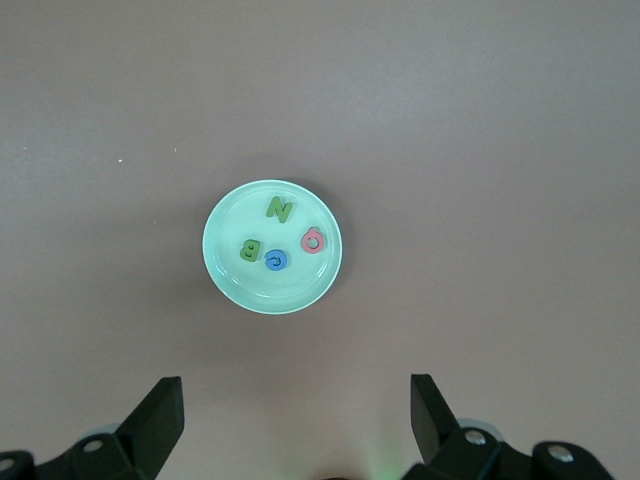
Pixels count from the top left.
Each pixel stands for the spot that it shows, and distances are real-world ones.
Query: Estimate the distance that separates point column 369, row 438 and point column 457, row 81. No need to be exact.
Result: Best guess: 58 cm.
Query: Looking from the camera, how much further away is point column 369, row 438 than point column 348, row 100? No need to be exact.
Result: Around 13 cm deeper.
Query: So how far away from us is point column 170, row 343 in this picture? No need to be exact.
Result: I'd estimate 62 cm.
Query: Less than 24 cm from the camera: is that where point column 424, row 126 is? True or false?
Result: False
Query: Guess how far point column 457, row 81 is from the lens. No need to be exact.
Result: That's 52 cm.
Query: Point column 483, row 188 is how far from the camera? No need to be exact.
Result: Point column 483, row 188 sits about 55 cm away.
